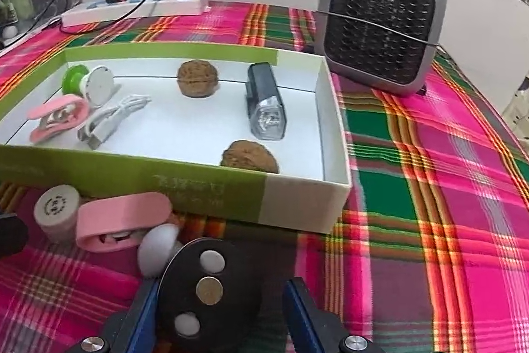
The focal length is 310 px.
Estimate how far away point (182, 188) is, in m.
0.137
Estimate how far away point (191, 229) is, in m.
0.150
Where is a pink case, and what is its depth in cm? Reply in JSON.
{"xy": [123, 220], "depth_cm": 12.6}
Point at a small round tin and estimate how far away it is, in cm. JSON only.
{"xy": [55, 210], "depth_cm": 13.5}
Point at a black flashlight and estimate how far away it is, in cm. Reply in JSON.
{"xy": [265, 105], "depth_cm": 17.2}
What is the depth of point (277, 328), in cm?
11.9
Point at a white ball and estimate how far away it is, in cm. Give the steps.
Position in the image: (157, 248)
Endpoints: (140, 270), (175, 225)
Span in pixels = √((175 − 140)² + (270 − 225)²) = 57 px
True span ≈ 2.3 cm
Depth = focal length × true span / span in pixels = 310 × 2.3 / 57 = 12.5 cm
